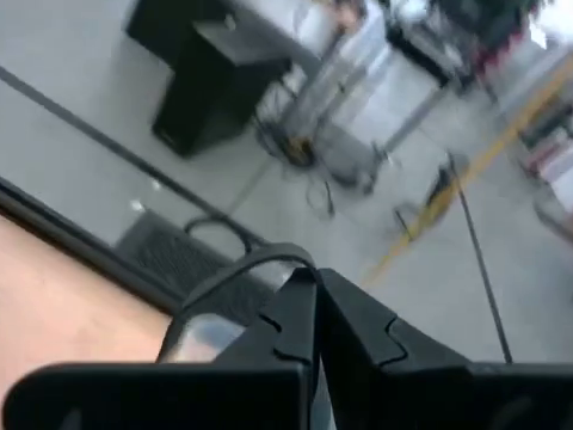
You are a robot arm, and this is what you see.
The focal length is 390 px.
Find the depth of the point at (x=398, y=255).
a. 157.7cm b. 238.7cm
b. 238.7cm
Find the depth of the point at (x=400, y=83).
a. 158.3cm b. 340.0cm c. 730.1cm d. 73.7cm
b. 340.0cm
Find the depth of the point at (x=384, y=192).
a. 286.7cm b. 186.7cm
a. 286.7cm
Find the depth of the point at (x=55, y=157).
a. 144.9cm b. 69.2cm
a. 144.9cm
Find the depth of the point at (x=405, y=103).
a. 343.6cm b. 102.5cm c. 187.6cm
a. 343.6cm
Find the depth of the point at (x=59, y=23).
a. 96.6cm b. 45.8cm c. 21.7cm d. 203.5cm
d. 203.5cm
